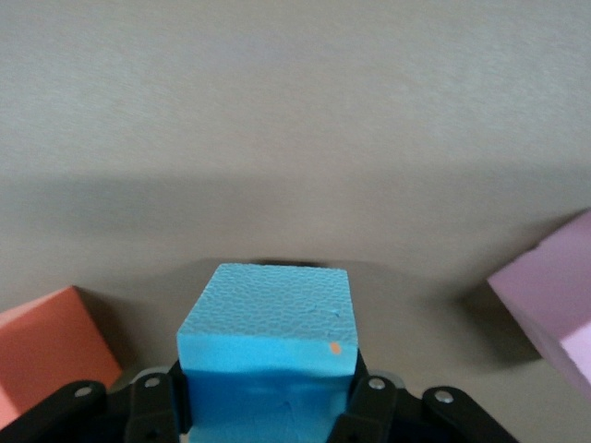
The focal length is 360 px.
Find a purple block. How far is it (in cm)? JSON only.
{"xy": [545, 288], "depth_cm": 15.3}
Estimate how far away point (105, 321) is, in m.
0.202
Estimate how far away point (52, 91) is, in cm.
17.3
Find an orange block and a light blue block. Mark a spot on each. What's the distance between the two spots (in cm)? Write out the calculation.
Orange block: pixel (52, 343), depth ≈ 17.3 cm
Light blue block: pixel (268, 336), depth ≈ 11.5 cm
Offset across the image ≈ 11.2 cm
Depth offset = 17.3 - 11.5 = 5.8 cm
Total distance = √(offset across the image² + depth offset²) = √(11.2² + 5.8²) = 12.6 cm
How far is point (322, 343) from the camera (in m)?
0.113
